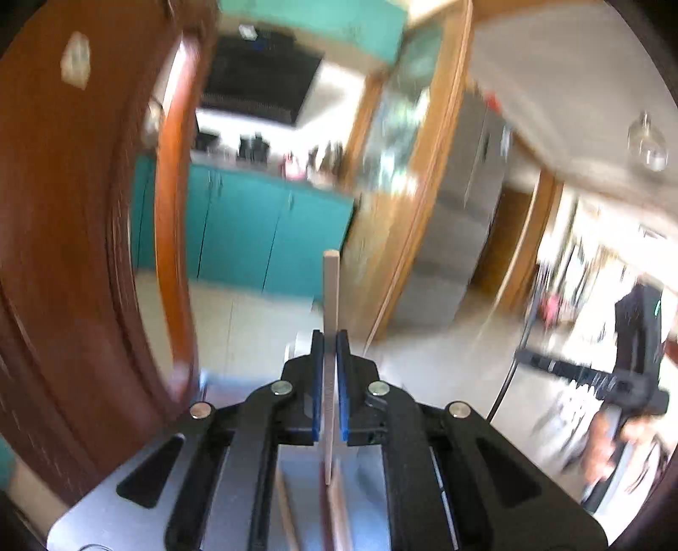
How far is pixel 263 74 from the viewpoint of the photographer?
4.136 feet

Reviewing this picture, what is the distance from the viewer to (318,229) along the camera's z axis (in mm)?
1506

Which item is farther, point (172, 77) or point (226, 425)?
point (172, 77)

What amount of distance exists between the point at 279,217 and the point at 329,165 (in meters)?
0.589

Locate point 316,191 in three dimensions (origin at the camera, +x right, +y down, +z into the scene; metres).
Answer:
(-0.059, -0.457, 1.410)

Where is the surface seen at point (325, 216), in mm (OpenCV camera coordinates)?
(-10, -327, 1484)

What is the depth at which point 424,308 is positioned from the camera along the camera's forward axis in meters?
1.718

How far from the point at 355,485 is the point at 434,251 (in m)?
1.505

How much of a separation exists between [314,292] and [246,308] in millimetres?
445

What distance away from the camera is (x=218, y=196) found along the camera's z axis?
127.2cm

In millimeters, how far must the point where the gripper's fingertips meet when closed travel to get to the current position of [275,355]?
1125

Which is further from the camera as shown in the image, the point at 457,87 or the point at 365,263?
the point at 365,263

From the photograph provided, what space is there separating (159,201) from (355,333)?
1.198 metres

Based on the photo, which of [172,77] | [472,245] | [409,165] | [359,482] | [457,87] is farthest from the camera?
[472,245]

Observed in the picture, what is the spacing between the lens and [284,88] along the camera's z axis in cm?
136.6

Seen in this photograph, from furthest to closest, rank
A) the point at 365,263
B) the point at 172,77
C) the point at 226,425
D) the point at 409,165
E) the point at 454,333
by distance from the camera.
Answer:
the point at 454,333, the point at 365,263, the point at 409,165, the point at 172,77, the point at 226,425

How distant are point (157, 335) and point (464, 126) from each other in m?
2.067

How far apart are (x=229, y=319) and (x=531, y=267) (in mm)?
3860

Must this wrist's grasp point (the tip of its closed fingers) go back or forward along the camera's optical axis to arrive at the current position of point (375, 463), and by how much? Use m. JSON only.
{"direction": "forward", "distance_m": 0.191}

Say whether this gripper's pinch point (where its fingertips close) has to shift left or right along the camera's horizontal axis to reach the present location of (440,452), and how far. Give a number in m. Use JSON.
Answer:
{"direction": "right", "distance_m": 0.037}

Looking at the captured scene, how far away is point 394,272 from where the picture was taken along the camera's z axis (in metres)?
1.081

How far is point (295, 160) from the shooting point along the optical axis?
5.624ft

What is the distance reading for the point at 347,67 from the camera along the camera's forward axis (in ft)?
4.982

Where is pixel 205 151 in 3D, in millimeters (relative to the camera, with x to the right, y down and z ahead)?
(-749, -753, 1358)

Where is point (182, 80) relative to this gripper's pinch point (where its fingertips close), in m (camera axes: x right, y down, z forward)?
(-0.125, -0.202, 0.022)

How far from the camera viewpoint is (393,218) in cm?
117.6

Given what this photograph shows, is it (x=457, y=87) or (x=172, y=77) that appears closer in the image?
(x=172, y=77)
